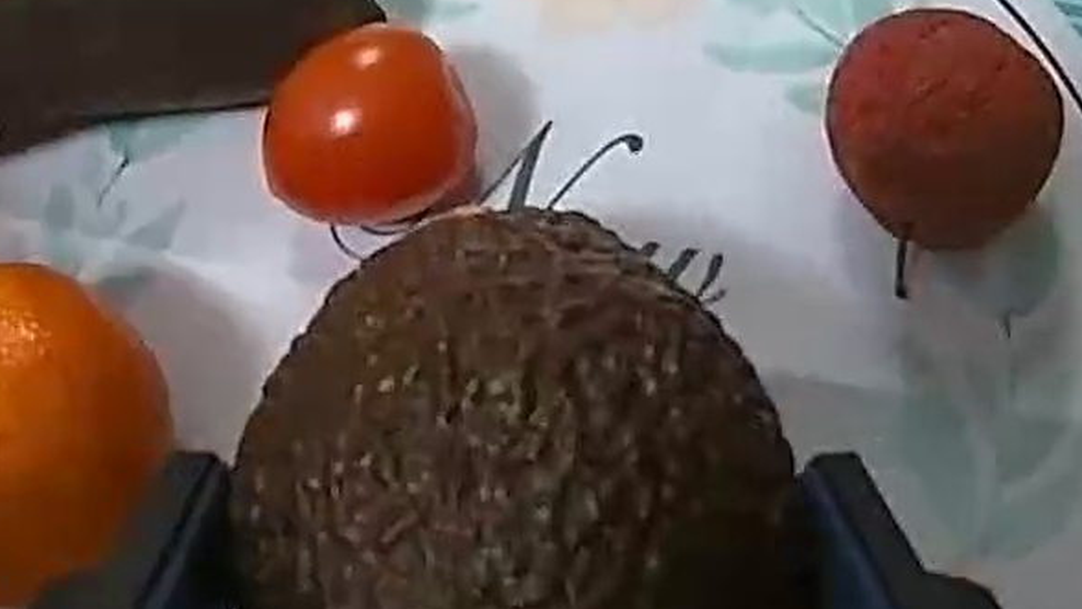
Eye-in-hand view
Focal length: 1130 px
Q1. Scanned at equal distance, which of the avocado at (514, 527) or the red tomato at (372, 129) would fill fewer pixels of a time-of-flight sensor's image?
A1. the red tomato

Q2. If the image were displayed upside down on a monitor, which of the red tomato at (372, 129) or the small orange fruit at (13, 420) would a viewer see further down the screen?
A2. the red tomato

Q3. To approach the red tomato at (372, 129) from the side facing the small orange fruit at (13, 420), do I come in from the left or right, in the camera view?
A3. left

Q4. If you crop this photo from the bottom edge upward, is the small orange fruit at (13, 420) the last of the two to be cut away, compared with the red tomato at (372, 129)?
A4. no

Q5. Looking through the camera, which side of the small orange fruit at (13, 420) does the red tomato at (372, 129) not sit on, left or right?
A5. left

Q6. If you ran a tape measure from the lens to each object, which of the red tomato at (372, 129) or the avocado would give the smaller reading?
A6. the avocado

